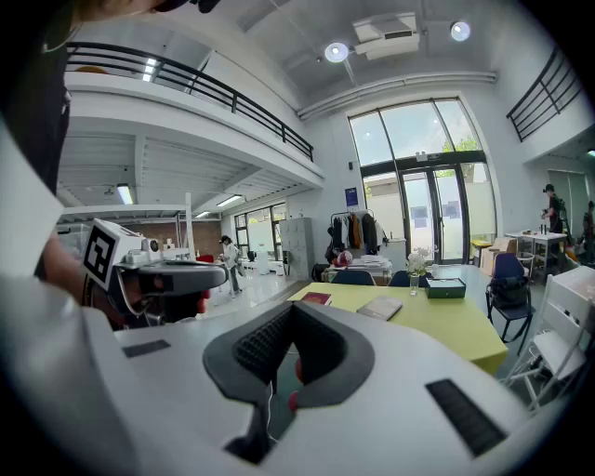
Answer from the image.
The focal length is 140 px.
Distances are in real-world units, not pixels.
Q: what is distance between the point at x=424, y=210 and the point at x=403, y=138
Roughly is fine.
A: Around 6 feet, point to point.
Q: I want to know how far the point at x=305, y=250 is from the point at x=370, y=116. Roughly is fine.
A: Best guess: 14 feet.
Q: If you measured straight from the point at x=367, y=225 to the point at x=321, y=225 with a ruler, what would you get? Roughly is fine.
A: It comes to 4 feet.
Q: Need the farther of the point at x=370, y=116 and the point at x=235, y=142 from the camera.
A: It would be the point at x=370, y=116.
Q: distance from camera to the point at x=305, y=250? Roughly is fine.
A: About 13 feet from the camera.
Q: What depth does the camera see the point at x=424, y=210 at? Roughly is fine.
A: About 9 feet.
Q: distance from camera to the point at x=403, y=138? Roughly is fine.
A: 9 feet from the camera.
Q: Estimate how far from the lens the point at x=367, y=225 is. Roughly is fine.
A: It's 10 feet away.
